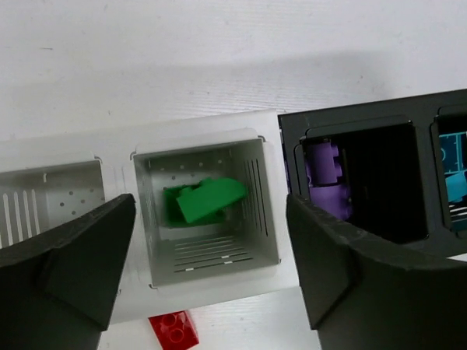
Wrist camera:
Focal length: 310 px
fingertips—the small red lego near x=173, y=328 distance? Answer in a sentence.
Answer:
The Euclidean distance from the gripper fingertips to the small red lego near x=173, y=328 is 18.4 cm.
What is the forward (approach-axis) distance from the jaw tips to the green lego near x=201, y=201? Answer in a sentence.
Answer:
Moving straight along its axis, the tool tip reaches the level of the green lego near x=201, y=201 after 4.2 cm.
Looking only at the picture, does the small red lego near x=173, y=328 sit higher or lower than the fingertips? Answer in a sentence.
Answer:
The small red lego near x=173, y=328 is lower in the picture.
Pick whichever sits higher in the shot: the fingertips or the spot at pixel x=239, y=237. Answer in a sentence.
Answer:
The fingertips are higher in the shot.
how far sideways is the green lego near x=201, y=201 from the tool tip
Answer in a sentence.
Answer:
To be in line with the green lego near x=201, y=201, the fingertips should slide 0.8 cm to the left.
